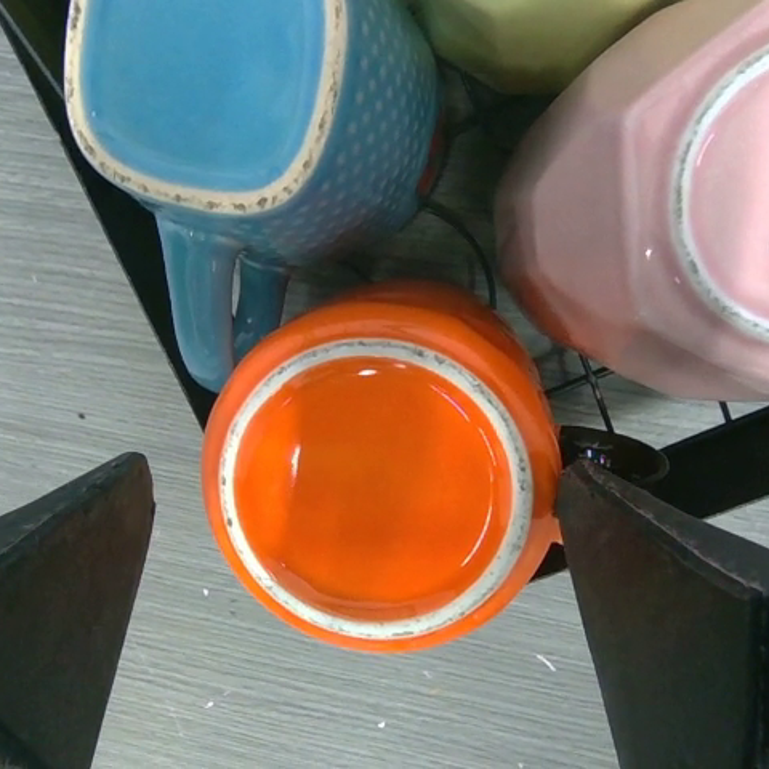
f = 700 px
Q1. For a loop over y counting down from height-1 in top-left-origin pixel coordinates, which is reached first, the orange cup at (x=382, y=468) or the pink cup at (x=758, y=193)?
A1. the orange cup

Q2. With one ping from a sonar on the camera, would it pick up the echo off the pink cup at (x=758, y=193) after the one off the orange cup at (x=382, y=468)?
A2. no

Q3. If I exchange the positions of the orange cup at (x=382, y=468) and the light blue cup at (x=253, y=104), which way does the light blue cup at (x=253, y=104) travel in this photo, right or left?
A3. right

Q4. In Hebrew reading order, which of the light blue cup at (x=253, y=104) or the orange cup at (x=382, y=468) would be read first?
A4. the orange cup

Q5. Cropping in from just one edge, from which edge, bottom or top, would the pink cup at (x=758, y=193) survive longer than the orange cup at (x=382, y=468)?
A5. bottom

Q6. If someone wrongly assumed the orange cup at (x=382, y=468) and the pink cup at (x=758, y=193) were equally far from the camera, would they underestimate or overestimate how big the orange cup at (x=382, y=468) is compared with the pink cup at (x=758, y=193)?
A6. underestimate

